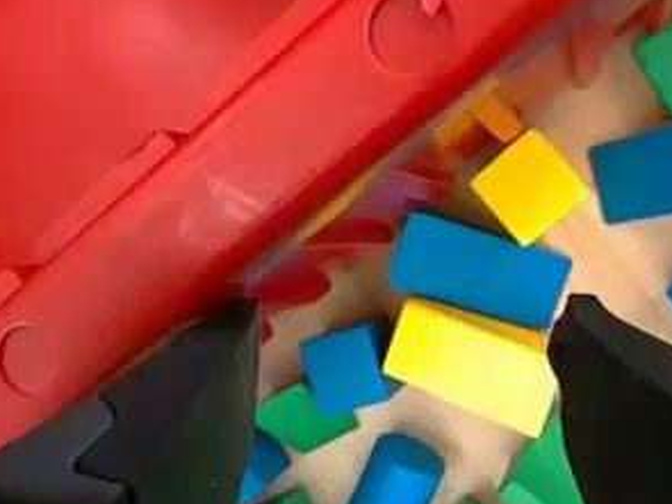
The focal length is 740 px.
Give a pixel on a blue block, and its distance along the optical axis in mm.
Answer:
(479, 265), 276 mm

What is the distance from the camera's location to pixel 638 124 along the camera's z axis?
10.53 inches

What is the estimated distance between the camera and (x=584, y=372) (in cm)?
9.1

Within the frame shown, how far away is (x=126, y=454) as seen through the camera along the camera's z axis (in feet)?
0.210

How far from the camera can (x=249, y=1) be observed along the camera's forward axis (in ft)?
0.873

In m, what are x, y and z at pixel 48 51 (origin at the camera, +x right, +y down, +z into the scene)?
(-0.115, -0.080, 0.295)

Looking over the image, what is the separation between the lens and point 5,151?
0.304m

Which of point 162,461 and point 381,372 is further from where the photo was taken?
point 381,372

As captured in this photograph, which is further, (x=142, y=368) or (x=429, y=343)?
(x=429, y=343)

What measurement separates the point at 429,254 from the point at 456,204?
0.023 metres

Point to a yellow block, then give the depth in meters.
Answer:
(468,366), 0.267 meters

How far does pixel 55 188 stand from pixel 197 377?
0.794 feet

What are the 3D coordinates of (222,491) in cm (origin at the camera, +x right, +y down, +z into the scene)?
(-1.3, 2.7, 8.5)

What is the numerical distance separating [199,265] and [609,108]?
221 millimetres

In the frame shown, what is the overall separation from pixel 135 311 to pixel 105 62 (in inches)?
8.54

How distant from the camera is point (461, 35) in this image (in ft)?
0.264

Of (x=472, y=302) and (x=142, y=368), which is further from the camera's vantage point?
(x=472, y=302)

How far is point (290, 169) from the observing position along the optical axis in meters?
0.087

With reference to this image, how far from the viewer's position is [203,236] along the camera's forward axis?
9.2 centimetres
